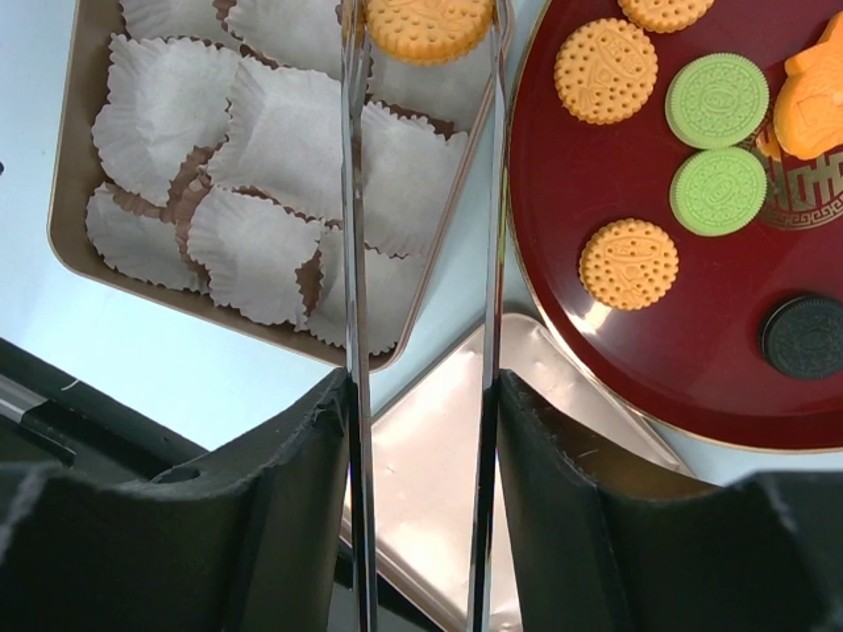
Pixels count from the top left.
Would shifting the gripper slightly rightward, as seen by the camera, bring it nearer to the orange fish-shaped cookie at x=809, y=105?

yes

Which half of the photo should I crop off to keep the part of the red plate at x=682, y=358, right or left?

left

